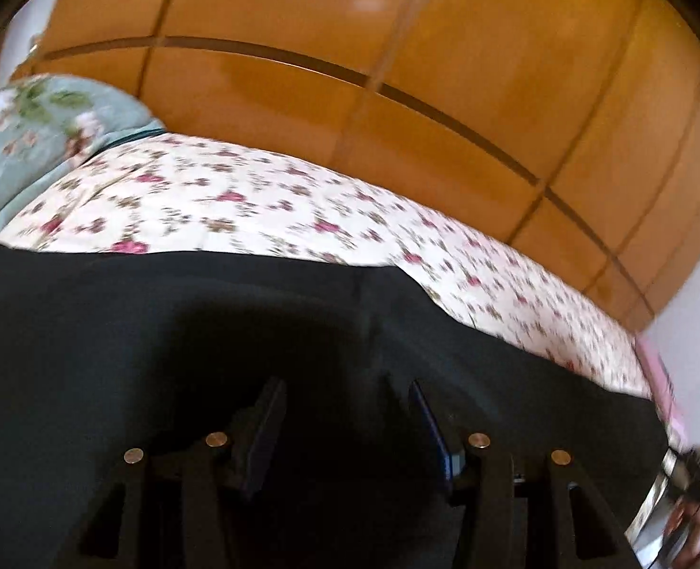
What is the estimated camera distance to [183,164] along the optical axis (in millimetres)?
263

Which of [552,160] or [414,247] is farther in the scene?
[552,160]

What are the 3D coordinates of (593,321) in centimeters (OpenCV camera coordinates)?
(46.1, 6.0, 40.9)

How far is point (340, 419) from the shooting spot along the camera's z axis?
118 millimetres

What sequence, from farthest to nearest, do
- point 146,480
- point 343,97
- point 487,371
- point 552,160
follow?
point 552,160, point 343,97, point 487,371, point 146,480

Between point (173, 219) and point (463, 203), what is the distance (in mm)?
469

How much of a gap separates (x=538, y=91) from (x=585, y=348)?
1.399 feet

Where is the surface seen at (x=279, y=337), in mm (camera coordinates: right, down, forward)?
(-33, 25, 133)

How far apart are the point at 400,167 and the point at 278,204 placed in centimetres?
27.0

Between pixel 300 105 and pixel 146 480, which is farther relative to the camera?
pixel 300 105

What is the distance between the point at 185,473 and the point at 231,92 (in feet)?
1.586

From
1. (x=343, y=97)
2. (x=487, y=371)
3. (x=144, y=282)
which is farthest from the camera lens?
(x=343, y=97)

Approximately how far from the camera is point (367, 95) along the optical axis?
378 millimetres

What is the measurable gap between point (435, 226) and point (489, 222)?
0.219 metres

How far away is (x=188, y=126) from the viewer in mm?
380

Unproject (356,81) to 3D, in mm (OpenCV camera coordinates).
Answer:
(10, -305, 364)

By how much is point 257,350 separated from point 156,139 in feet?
1.149

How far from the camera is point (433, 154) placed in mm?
440

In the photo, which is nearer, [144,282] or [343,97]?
[144,282]

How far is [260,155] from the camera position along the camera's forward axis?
34.8cm

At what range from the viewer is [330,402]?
0.398ft

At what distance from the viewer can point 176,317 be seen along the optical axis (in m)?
0.116

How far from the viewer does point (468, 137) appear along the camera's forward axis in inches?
16.43
